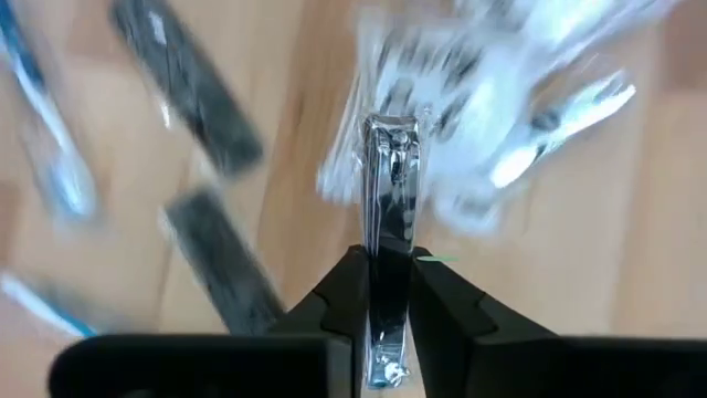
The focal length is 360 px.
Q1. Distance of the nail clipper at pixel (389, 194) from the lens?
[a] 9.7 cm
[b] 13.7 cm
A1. [a] 9.7 cm

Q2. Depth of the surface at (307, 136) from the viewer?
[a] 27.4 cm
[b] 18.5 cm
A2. [b] 18.5 cm

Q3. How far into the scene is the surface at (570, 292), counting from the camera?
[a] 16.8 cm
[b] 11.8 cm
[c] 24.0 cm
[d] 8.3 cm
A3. [a] 16.8 cm

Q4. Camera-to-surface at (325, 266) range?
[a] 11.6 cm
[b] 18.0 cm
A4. [b] 18.0 cm

